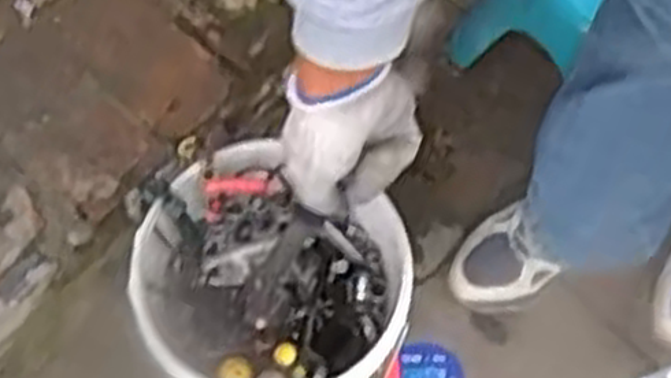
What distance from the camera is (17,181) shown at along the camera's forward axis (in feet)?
4.041

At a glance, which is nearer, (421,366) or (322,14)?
(322,14)

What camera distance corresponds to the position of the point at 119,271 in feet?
4.266

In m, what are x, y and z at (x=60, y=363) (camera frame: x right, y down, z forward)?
(-0.318, 0.202, 1.269)

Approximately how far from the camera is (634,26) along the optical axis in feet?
3.207

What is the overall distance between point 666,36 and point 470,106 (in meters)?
0.452

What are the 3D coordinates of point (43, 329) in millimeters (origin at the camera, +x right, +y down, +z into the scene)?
(-342, 164, 1282)

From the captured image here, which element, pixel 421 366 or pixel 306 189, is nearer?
pixel 306 189

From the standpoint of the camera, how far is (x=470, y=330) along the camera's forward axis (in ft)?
4.249

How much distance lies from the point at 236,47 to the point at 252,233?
223 mm

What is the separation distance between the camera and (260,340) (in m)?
1.137

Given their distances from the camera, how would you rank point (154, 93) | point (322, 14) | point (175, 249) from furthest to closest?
point (154, 93)
point (175, 249)
point (322, 14)

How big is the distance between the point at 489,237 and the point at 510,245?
0.029m

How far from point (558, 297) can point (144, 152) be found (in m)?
0.516

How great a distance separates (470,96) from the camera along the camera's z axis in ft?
4.533

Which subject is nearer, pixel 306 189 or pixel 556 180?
pixel 306 189

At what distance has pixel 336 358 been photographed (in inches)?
43.99

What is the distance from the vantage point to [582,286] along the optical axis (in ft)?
4.289

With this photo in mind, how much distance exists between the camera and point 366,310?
1115 mm

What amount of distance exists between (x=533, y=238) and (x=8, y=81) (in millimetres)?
636

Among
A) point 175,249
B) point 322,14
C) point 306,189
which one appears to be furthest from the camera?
point 175,249

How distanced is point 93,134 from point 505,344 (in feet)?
1.775

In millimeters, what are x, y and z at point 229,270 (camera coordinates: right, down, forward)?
(-122, 94, 1260)
